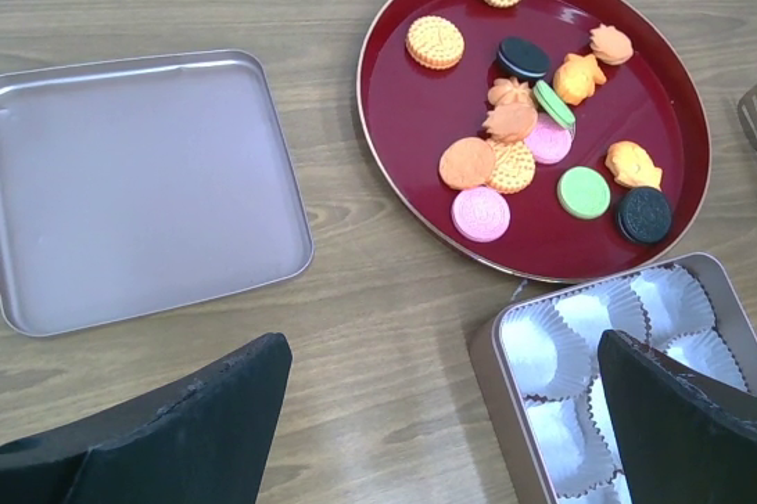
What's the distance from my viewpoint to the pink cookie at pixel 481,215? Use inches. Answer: 15.9 inches
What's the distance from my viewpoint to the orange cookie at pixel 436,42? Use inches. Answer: 17.2 inches
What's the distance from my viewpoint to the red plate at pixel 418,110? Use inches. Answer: 16.8 inches
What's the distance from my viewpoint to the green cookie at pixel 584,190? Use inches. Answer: 17.0 inches
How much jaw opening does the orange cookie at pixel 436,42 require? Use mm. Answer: 47 millimeters
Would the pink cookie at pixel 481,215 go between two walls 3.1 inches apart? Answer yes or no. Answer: Yes
